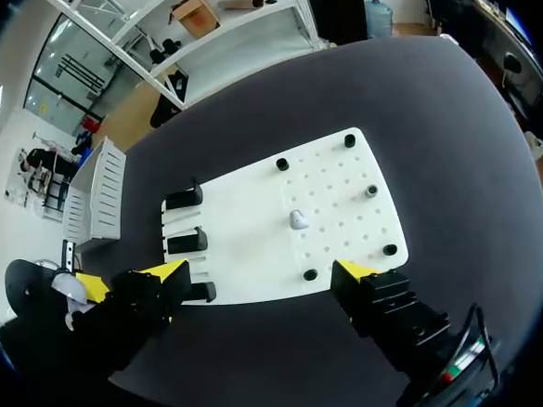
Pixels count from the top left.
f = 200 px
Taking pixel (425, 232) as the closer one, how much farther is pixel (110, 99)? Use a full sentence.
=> Pixel (110, 99) is more remote from the camera than pixel (425, 232) by 220.1 cm.
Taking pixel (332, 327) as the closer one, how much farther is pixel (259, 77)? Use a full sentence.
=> Pixel (259, 77) is more remote from the camera than pixel (332, 327) by 11.8 cm.
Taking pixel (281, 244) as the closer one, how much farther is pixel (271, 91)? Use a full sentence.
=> Pixel (271, 91) is more remote from the camera than pixel (281, 244) by 6.3 cm.
